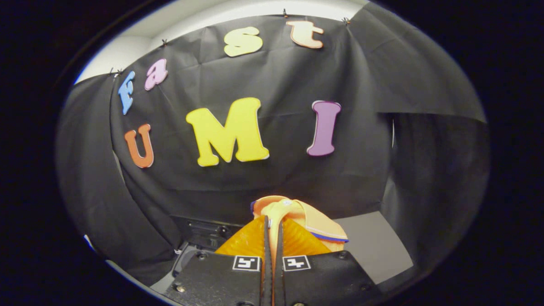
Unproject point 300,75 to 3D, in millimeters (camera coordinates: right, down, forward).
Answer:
(123, -391, 564)

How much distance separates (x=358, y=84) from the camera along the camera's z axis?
0.559m

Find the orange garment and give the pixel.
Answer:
(298,215)

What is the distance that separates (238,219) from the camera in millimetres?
808

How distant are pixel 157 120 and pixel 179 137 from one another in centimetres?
21.7

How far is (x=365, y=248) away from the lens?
0.336 m

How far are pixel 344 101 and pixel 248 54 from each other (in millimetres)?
510

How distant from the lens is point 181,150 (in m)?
0.677

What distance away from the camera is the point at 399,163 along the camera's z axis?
52.2 centimetres

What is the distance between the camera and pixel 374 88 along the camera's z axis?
0.498m

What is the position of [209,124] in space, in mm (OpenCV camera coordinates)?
(-275, -147, 613)

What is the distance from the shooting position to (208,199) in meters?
0.764

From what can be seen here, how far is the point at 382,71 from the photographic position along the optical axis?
1.301 ft

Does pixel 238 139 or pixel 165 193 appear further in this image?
pixel 165 193

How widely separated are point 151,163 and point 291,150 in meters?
0.847

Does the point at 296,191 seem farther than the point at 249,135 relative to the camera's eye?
Yes

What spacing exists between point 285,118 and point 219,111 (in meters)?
0.291
